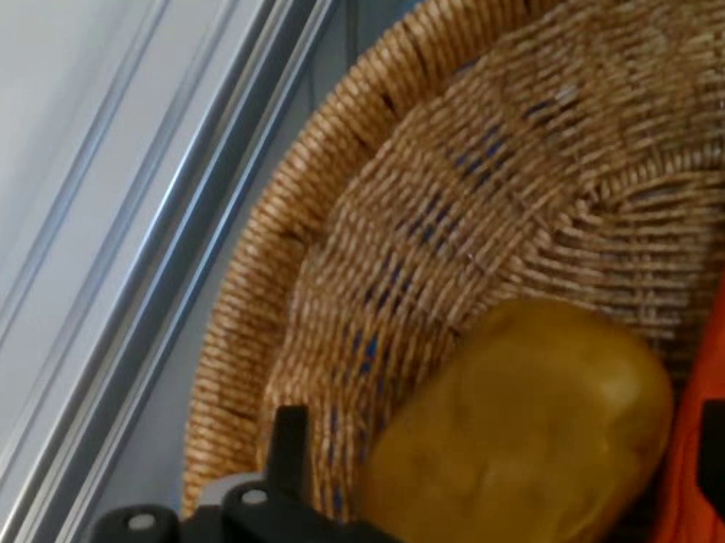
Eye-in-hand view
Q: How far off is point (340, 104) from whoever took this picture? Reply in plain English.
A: The distance from the camera to point (340, 104) is 8.1 inches.
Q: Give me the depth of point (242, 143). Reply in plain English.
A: Point (242, 143) is at a depth of 13.9 inches.
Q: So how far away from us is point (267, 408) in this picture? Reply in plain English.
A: The depth of point (267, 408) is 8.7 inches.
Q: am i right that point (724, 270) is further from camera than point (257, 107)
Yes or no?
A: no
